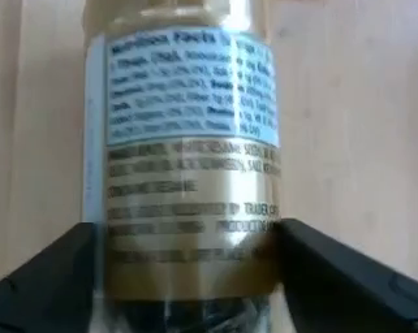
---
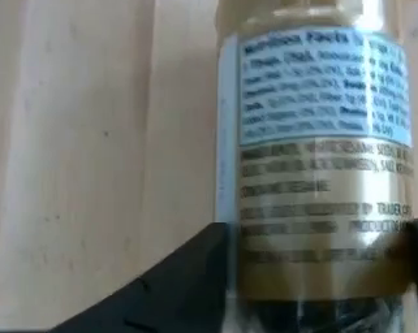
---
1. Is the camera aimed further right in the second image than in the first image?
no
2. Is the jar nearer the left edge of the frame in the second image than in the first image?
no
